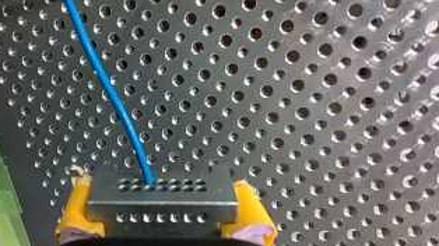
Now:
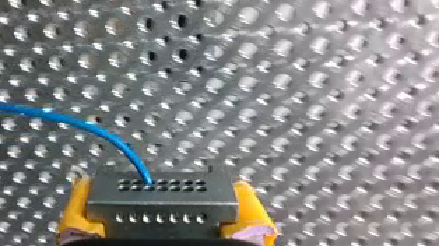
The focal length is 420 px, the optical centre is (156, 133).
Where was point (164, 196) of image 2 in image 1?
moved
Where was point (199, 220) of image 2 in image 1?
moved
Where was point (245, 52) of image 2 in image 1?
out of view
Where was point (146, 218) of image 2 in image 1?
moved
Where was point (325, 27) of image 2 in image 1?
out of view
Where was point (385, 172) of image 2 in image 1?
out of view
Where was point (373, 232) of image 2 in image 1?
out of view
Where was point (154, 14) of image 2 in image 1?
out of view
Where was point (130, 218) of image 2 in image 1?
moved
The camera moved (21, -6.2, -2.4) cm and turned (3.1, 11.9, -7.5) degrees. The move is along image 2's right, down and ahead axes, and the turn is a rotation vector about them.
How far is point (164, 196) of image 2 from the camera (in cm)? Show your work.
In image 1: it moved, so can't triangulate
Estimated depth ~ 11.4 cm
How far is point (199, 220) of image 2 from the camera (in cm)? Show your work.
In image 1: it moved, so can't triangulate
Estimated depth ~ 11.4 cm
